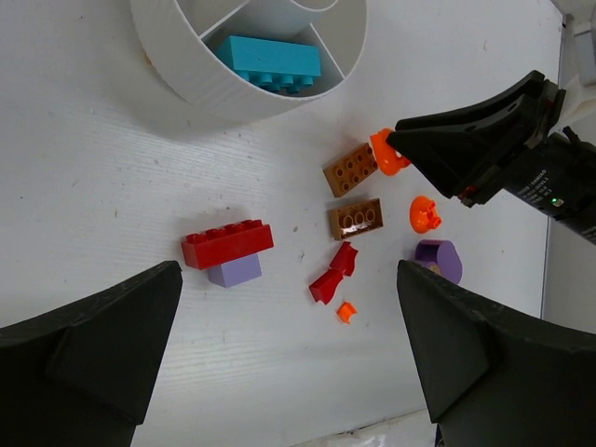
### Which side of the image would the round white divided dish at pixel (181, 33) move toward on its way to the teal lego brick at pixel (274, 65), the left or the right?
(A) right (B) left
A

### Assuming the round white divided dish at pixel (181, 33) stays put, should the red lego at pixel (214, 247) be carried down or up in the picture to reach it?
(A) up (B) down
A

### Does the red lego at pixel (214, 247) have a width below 4.2 cm?
(A) No (B) Yes
B

